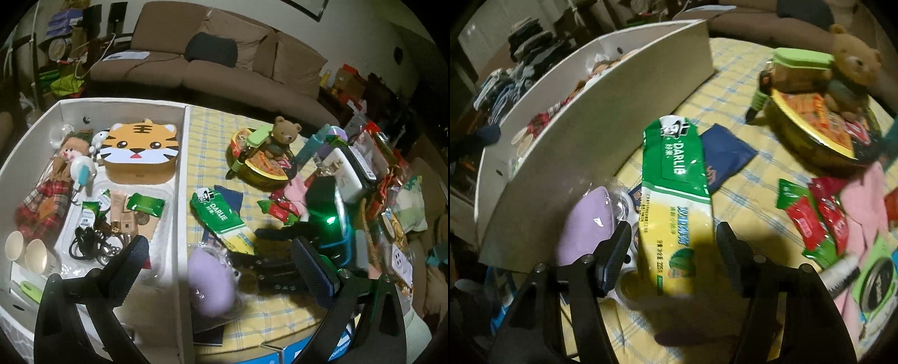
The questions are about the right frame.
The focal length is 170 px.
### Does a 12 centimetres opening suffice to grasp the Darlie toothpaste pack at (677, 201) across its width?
Yes

